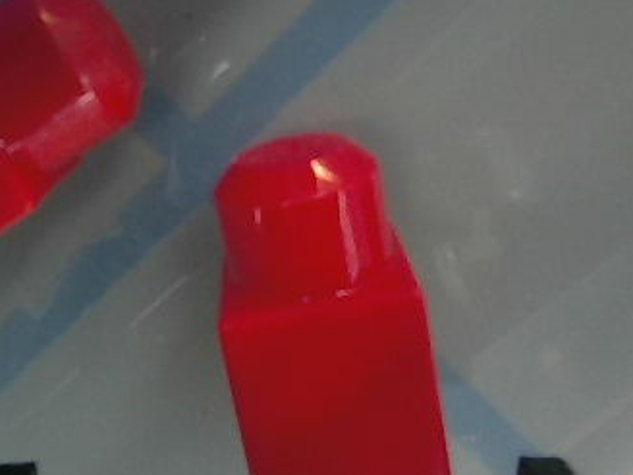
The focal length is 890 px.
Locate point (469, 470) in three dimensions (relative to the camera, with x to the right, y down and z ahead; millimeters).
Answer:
(30, 46, 187)

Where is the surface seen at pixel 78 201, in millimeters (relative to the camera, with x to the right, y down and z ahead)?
(-44, -6, 162)

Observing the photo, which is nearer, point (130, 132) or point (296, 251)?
point (296, 251)

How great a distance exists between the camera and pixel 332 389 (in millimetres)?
138

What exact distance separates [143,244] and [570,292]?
0.080 metres

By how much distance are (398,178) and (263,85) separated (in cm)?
3.0

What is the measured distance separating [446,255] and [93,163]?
2.66 inches

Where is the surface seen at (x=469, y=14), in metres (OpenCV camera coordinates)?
(0.026, -0.038, 0.156)

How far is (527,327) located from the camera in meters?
0.177

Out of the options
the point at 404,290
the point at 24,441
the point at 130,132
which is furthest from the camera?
the point at 24,441

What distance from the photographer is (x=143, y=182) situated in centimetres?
16.2

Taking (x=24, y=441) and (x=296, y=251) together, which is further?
(x=24, y=441)

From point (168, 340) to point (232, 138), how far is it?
4.2 cm

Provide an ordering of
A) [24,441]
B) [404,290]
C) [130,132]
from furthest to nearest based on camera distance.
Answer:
[24,441] > [130,132] > [404,290]

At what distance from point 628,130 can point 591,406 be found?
0.055 m

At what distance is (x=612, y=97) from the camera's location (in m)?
0.163

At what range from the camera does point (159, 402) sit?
0.584ft

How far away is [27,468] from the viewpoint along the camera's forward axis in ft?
0.470

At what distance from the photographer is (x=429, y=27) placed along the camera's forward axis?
0.156 metres

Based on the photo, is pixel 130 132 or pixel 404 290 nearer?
pixel 404 290

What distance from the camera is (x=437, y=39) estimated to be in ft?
0.514

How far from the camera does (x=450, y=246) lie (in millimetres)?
170
